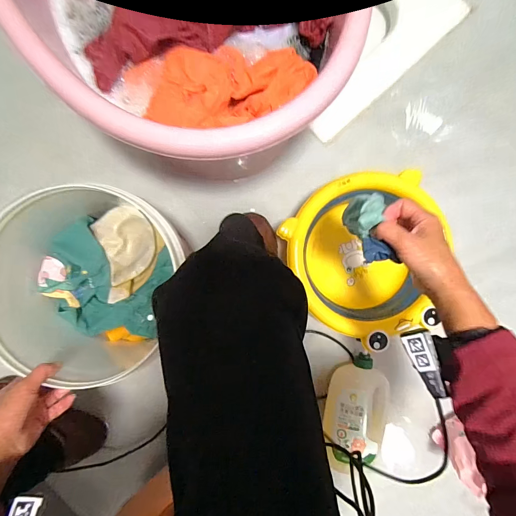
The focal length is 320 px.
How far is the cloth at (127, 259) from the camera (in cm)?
51.2
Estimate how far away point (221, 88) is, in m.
0.402
